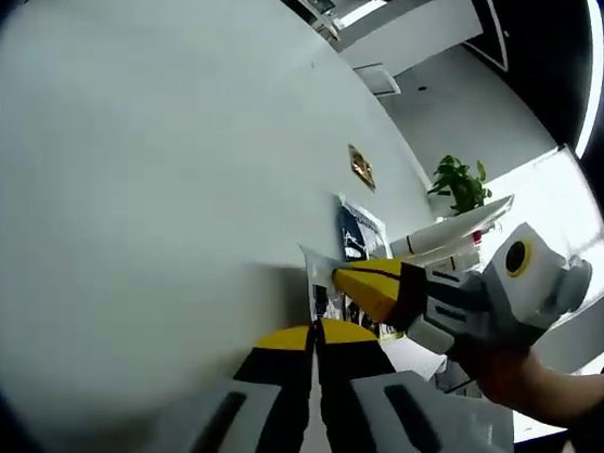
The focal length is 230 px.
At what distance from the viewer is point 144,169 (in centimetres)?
9.8

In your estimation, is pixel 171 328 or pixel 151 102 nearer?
pixel 171 328

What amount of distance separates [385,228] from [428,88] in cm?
350.3

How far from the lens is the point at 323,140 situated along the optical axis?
27.5 cm

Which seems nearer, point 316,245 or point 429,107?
point 316,245

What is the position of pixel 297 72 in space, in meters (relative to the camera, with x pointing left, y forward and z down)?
(0.009, 0.314, -0.251)

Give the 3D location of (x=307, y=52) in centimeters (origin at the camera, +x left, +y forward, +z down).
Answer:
(-1.0, 42.2, -40.4)

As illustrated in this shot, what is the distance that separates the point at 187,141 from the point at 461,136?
3102mm

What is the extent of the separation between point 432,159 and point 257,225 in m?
2.93

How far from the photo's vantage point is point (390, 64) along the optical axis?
220.7 centimetres

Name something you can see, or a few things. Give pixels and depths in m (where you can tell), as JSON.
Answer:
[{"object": "clear packet", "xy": [319, 295]}, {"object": "potted plant", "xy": [460, 182], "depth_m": 0.840}]

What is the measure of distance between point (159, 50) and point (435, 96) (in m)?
3.55

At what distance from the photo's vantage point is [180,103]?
0.418 feet

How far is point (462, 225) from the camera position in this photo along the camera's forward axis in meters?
0.23

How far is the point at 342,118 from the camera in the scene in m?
0.38

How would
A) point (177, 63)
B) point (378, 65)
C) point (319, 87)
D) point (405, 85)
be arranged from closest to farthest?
point (177, 63) → point (319, 87) → point (378, 65) → point (405, 85)

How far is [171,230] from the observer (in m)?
0.10

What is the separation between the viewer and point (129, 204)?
0.09m
